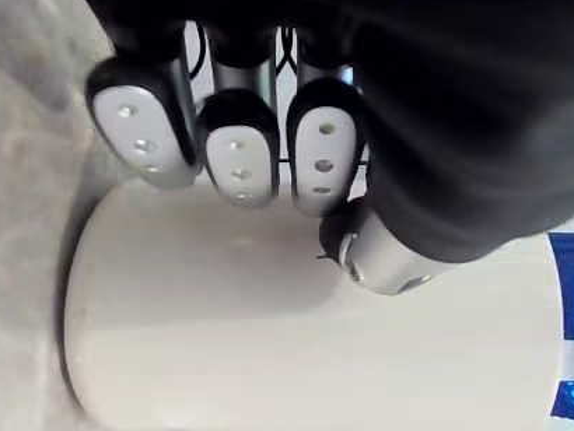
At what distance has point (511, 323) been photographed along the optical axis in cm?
13.4

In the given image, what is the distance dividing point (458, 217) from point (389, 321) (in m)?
0.070

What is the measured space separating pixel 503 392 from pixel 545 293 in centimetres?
3.4

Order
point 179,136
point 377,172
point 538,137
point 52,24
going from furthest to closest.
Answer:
point 52,24 > point 179,136 > point 377,172 > point 538,137

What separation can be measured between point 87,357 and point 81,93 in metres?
0.088

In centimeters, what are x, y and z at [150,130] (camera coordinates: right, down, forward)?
(-3.1, -1.9, 9.8)

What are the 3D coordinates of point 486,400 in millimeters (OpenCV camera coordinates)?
(63, 58, 132)

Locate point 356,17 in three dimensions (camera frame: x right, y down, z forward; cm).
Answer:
(1.1, -3.0, 6.4)

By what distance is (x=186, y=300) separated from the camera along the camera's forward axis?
0.466 feet

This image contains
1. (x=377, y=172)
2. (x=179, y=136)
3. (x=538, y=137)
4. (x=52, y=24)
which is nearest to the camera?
(x=538, y=137)

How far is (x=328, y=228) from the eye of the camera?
0.119 metres

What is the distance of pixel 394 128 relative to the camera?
0.066 meters

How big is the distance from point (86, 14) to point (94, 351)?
0.377ft

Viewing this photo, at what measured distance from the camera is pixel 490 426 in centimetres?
13.2

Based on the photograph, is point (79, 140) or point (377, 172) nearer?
point (377, 172)

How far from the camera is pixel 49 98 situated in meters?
0.135

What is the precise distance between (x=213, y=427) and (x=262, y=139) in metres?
0.101

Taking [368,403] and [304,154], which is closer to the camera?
[304,154]

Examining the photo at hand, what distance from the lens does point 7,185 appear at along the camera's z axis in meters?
0.120

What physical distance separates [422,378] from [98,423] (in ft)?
0.365

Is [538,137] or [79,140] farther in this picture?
[79,140]

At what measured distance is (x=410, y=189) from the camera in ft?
0.235

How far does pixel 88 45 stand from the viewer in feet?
0.507
